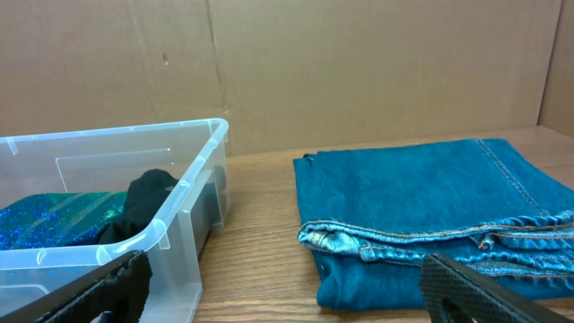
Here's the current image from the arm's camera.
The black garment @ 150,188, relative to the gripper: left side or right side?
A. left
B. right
A
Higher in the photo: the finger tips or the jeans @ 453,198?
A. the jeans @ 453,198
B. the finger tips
A
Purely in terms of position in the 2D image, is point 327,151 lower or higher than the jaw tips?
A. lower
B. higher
B
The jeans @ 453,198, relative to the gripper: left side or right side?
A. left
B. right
B
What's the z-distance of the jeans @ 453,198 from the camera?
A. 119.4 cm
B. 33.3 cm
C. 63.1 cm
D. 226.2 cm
B
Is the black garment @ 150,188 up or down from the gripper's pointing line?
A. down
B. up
A
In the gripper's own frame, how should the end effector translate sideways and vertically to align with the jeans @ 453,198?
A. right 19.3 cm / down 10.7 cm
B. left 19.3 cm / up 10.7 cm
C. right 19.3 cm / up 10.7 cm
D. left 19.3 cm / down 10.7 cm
A
